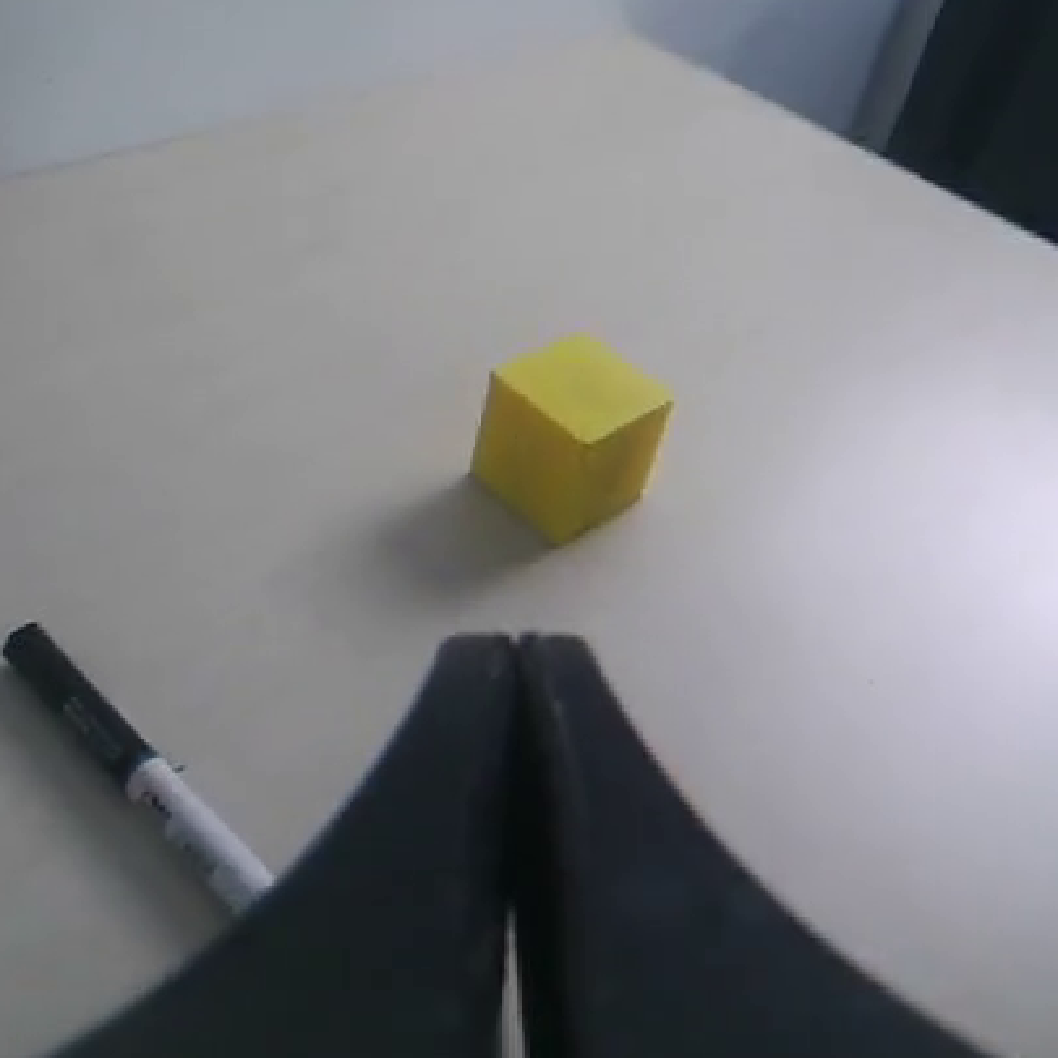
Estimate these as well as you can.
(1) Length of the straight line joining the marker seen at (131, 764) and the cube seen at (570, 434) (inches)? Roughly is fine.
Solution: 8 inches.
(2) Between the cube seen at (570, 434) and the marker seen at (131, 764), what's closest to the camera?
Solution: The marker.
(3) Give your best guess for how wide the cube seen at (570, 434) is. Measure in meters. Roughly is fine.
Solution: 0.09 meters.
